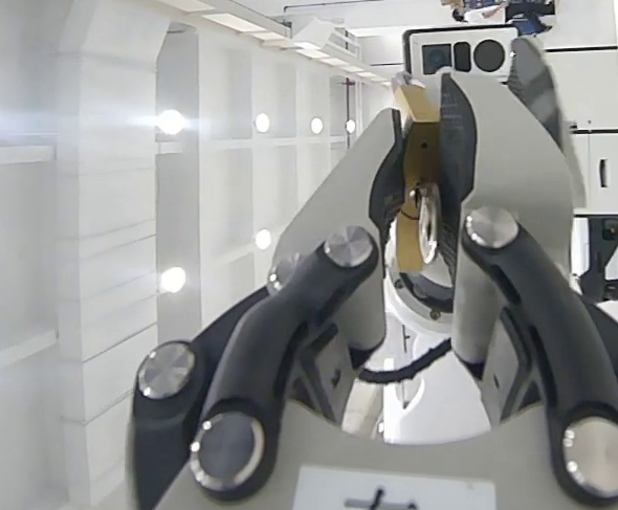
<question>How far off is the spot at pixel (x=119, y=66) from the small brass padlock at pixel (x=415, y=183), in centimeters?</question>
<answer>384.5 cm</answer>
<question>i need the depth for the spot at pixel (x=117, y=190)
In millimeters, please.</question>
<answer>3728 mm</answer>
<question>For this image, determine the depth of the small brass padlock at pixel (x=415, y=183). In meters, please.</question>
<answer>0.119 m</answer>
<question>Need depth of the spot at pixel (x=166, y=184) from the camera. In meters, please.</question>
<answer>4.313 m</answer>
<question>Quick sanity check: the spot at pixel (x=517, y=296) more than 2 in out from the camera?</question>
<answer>yes</answer>
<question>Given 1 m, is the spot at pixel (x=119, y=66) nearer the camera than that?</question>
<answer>no</answer>
